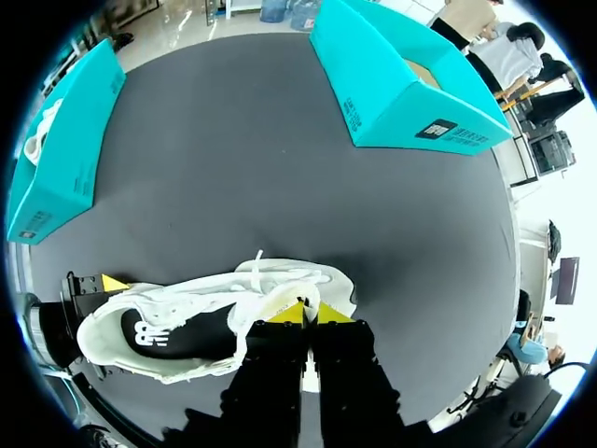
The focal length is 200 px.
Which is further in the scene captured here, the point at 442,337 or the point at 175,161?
the point at 442,337

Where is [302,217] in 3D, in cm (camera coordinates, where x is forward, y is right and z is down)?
(22.3, -1.0, -1.4)

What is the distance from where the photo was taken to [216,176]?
0.204m

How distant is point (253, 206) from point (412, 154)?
261 mm

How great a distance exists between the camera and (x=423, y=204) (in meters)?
0.270

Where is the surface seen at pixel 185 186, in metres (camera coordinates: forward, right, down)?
(0.194, -0.150, -0.052)

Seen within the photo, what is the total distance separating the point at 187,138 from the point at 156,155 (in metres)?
0.051

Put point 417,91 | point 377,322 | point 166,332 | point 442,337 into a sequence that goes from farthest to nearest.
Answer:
point 442,337 → point 377,322 → point 166,332 → point 417,91

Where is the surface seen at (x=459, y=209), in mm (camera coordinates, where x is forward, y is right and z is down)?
(295, 282, -39)

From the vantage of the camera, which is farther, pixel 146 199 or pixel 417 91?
pixel 146 199

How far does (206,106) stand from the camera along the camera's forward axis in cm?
20.6

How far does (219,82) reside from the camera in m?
0.213

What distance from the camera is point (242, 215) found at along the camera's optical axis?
20.8 centimetres

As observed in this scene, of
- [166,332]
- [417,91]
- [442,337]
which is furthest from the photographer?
[442,337]

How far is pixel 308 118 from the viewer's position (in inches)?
9.37

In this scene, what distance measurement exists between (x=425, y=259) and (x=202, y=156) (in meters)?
0.341

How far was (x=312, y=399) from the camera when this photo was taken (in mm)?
202

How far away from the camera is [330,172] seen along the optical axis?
0.237m

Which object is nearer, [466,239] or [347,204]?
[347,204]

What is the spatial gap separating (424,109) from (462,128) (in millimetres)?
111

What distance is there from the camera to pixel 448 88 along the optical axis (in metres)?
0.322

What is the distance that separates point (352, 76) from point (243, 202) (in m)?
0.215

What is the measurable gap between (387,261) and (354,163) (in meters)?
0.137
